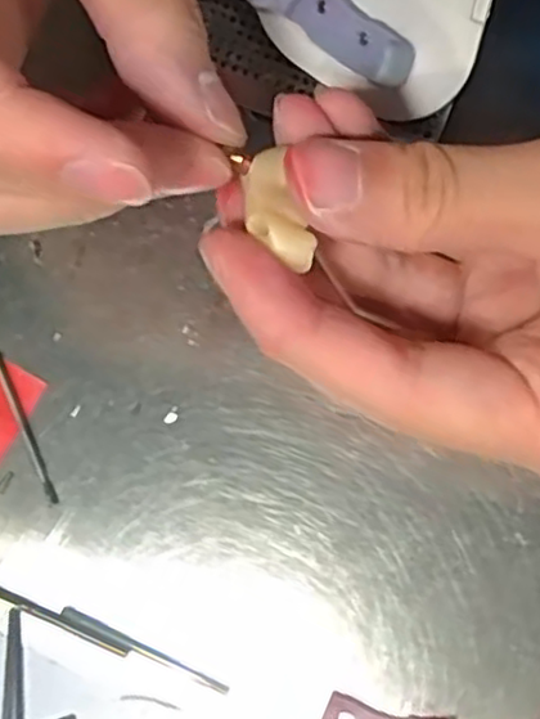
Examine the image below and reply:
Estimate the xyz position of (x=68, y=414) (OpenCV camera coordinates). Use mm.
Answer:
(-51, 13, 221)

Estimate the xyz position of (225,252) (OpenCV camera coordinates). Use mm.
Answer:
(-8, -20, 150)

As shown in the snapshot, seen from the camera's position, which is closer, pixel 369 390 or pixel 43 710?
pixel 369 390

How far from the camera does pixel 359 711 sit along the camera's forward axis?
0.20 metres

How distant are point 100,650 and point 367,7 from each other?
0.18m

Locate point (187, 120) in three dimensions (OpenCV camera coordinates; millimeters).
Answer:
(-16, -46, 154)

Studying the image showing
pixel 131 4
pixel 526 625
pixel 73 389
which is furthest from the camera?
pixel 73 389

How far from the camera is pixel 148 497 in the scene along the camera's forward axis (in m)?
0.21

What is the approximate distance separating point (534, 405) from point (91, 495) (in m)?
0.12

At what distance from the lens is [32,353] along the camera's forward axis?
226 mm

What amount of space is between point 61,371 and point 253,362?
0.05 m

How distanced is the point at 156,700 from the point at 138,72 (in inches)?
5.58

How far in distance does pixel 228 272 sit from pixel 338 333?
2.4 cm

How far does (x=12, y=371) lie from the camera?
22.4 cm

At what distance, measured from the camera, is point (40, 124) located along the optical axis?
126 millimetres

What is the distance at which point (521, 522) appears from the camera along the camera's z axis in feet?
0.67

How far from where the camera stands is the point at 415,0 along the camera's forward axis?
207 millimetres

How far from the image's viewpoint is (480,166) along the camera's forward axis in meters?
0.15

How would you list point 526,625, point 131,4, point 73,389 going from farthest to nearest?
point 73,389, point 526,625, point 131,4

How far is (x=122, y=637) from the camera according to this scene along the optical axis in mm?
209

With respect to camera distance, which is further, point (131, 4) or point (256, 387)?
point (256, 387)

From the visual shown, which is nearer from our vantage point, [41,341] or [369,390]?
[369,390]

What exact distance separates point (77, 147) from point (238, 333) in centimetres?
9.9
